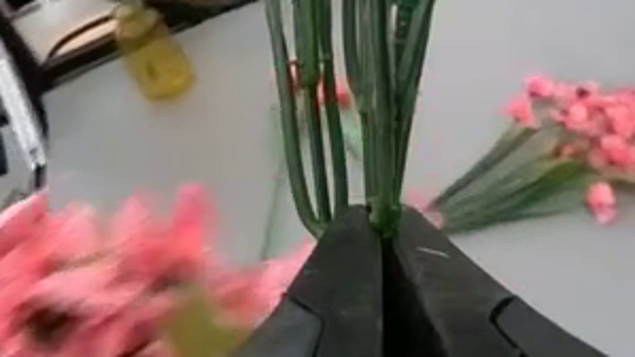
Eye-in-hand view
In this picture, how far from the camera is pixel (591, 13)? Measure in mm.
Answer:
661
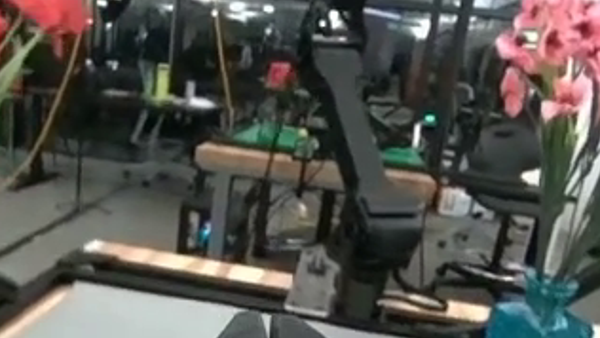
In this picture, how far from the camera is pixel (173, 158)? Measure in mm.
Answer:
4798
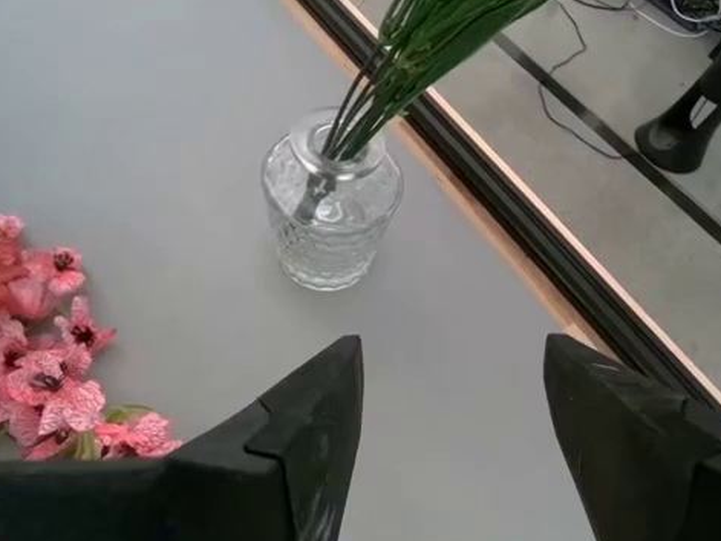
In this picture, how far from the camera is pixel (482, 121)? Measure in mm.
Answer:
1842
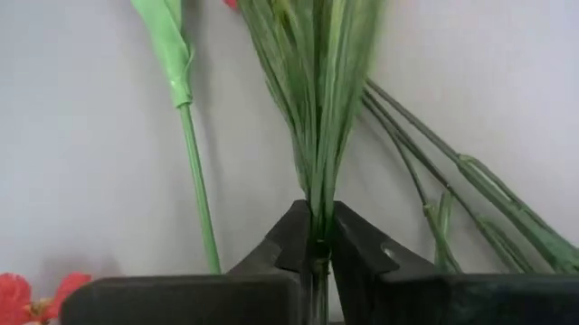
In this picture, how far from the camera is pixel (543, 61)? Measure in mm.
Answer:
128
